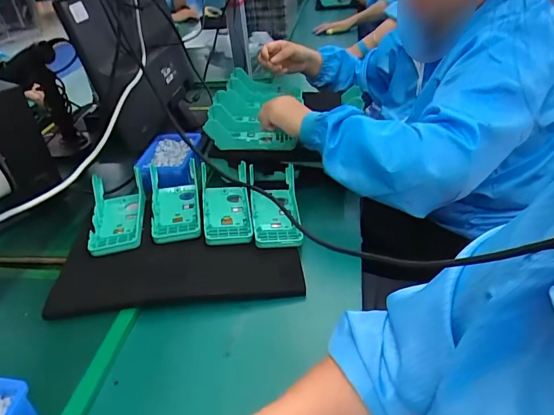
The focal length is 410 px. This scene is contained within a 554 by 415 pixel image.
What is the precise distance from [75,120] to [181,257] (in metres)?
0.613

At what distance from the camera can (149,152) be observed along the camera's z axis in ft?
2.732

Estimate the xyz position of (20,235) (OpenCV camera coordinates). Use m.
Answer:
(-0.438, 0.047, 0.700)

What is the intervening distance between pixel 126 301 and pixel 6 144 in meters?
0.359

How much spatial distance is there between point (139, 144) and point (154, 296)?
16.17 inches

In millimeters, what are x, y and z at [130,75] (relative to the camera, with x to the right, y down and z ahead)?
(-273, -246, 765)

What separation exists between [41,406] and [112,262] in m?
0.209

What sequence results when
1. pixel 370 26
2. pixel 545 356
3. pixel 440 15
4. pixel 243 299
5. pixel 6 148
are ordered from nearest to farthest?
pixel 545 356 → pixel 243 299 → pixel 6 148 → pixel 440 15 → pixel 370 26

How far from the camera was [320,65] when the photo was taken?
1.030 meters

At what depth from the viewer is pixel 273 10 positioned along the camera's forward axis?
5.446 feet

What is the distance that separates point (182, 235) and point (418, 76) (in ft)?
1.914

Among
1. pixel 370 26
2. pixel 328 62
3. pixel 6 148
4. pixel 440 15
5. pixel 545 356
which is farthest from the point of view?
pixel 370 26

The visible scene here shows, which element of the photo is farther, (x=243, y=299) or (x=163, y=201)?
(x=163, y=201)

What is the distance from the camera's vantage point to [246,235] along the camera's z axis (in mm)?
633

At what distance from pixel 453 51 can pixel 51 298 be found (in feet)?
2.331

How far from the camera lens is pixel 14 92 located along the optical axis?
2.161 ft

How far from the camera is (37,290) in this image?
590mm

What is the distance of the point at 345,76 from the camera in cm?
106.8

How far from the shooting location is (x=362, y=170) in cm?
61.7

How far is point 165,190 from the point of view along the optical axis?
0.724 metres

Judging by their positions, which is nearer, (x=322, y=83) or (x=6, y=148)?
(x=6, y=148)

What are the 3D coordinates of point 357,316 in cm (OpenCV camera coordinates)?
(8.5, 11.5, 43.2)
